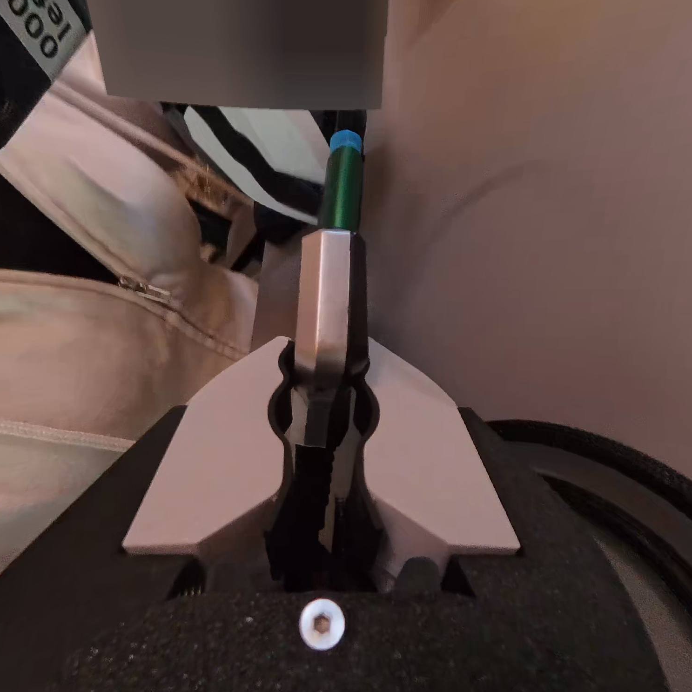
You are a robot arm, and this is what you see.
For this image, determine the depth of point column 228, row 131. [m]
Around 0.166m.

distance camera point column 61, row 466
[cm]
Estimated at 20.7cm.

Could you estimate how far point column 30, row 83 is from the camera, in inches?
That's 6.5in.

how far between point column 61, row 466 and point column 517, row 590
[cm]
Looks like 24.6cm.

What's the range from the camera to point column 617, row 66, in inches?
5.7in.

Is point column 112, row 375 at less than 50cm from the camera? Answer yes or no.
Yes.

